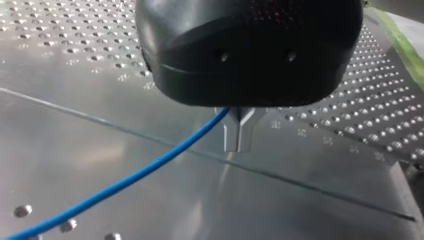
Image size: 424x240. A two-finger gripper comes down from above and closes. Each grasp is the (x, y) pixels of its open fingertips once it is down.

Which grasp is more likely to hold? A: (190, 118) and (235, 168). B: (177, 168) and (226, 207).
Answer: A

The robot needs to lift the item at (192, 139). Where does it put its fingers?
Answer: [[133, 169], [235, 131]]

